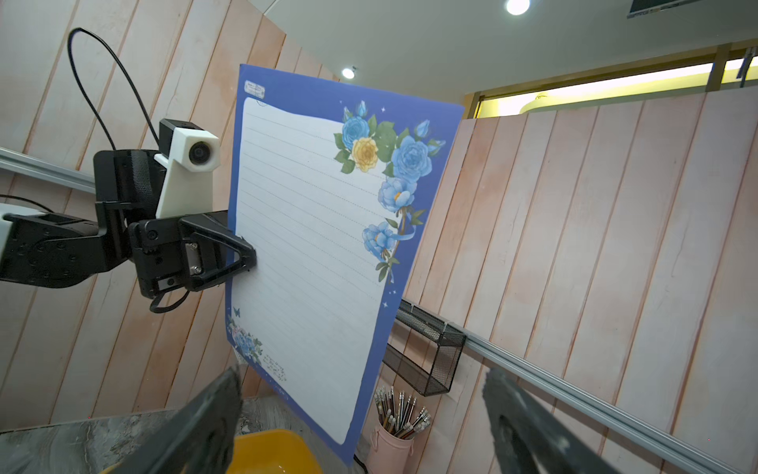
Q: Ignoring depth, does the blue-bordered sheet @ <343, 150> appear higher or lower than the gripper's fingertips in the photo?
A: higher
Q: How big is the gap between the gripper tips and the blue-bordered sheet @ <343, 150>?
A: 12.4 cm
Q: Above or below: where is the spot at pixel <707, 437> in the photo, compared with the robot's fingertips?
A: below
